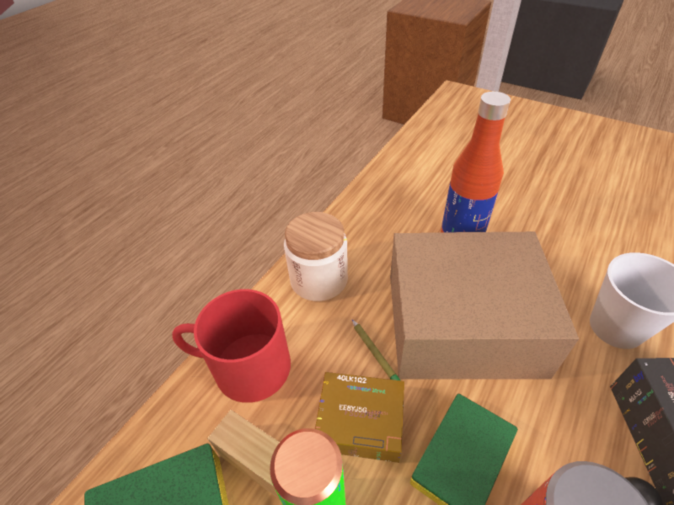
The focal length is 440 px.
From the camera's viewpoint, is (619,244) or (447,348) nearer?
(447,348)

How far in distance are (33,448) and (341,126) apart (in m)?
1.92

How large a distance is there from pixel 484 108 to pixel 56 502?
0.59 meters

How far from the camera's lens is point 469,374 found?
0.49 meters

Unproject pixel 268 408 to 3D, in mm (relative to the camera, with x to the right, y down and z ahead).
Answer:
(-76, 172, 485)

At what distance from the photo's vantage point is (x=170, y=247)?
1.83 meters

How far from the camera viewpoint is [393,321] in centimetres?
55.6

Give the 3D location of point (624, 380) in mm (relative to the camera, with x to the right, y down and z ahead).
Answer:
(301, 134, 461)

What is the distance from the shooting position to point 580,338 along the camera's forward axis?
0.53 m

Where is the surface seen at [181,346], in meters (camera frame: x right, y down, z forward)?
(-0.174, 0.105, 0.493)

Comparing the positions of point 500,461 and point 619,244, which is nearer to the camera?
point 500,461

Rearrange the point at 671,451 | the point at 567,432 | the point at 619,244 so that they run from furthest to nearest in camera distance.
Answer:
the point at 619,244
the point at 567,432
the point at 671,451

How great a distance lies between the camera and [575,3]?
2.25 metres

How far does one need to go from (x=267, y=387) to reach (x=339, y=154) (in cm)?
187.0

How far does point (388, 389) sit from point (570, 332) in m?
0.19

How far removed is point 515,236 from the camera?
531mm

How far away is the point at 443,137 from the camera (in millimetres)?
831

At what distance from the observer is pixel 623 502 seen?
1.037 feet

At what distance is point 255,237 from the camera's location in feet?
6.06

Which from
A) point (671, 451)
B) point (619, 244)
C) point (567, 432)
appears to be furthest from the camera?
point (619, 244)

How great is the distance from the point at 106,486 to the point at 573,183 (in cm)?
75.5

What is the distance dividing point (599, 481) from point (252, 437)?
290mm

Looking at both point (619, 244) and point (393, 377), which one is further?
point (619, 244)
